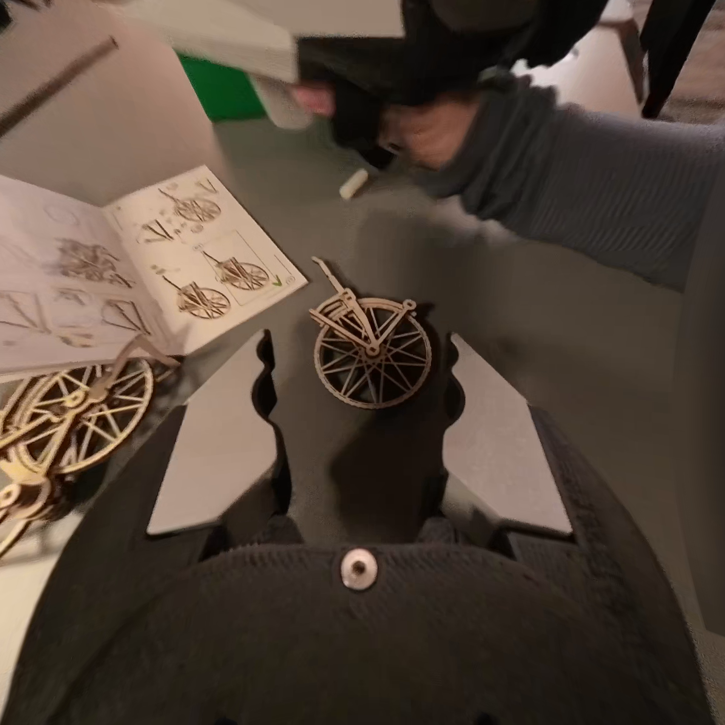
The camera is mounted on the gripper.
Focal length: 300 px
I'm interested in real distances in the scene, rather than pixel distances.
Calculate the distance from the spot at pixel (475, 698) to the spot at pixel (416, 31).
0.179 meters
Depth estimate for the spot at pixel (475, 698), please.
0.038 meters
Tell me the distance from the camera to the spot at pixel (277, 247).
0.217 meters
